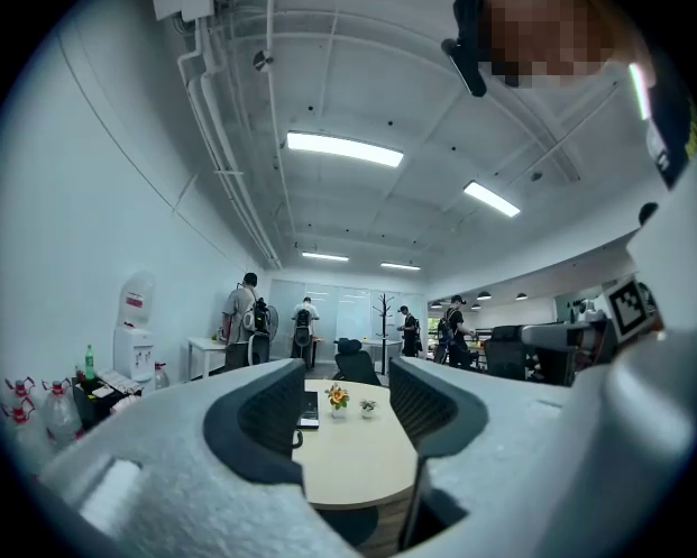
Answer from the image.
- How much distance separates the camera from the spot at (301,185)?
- 3.12 metres or so.
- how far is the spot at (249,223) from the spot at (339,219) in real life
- That's roughly 2.26 metres.
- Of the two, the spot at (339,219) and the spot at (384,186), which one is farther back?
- That's the spot at (339,219).
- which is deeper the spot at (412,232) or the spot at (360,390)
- The spot at (412,232) is the farther one.
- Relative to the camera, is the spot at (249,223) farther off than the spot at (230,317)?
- Yes.
